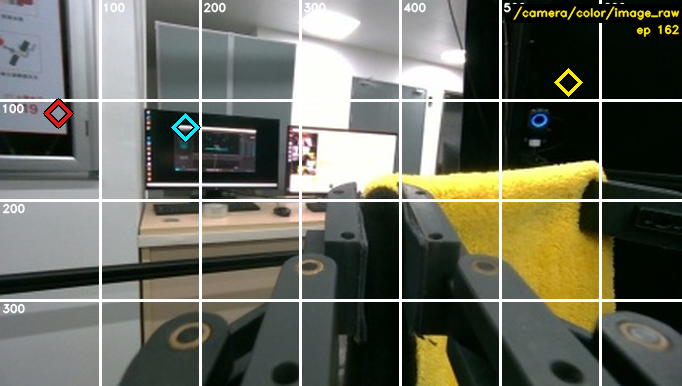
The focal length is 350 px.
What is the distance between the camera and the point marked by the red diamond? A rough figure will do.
In this image, the depth of the point marked by the red diamond is roughly 1.0m.

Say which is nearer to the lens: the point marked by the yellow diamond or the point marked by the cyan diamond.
Weighing the point marked by the yellow diamond against the point marked by the cyan diamond for camera distance, the nearer is the point marked by the yellow diamond.

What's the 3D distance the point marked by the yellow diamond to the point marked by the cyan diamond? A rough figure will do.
The direct distance between the point marked by the yellow diamond and the point marked by the cyan diamond works out to 1.6m.

